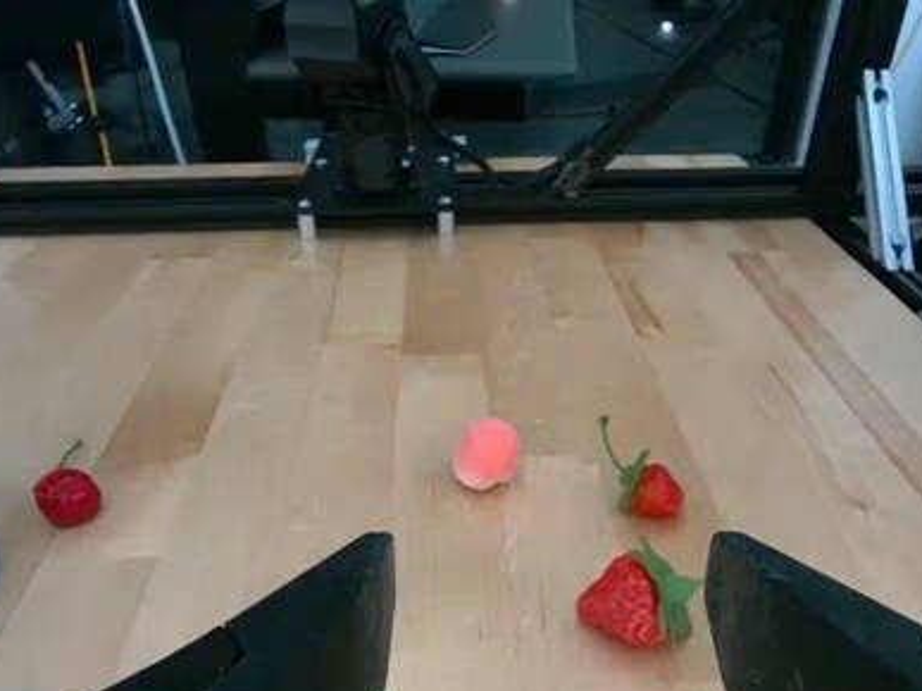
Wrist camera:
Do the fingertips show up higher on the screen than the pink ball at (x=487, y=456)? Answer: no
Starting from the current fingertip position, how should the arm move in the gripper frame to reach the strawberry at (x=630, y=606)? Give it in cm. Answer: right 3.9 cm; down 9.1 cm; forward 13.4 cm
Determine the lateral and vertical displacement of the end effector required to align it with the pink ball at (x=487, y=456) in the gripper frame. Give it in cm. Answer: left 1.1 cm; down 6.8 cm
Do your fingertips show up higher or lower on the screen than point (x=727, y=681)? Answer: higher
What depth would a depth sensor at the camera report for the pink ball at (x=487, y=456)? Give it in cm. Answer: 33.9 cm
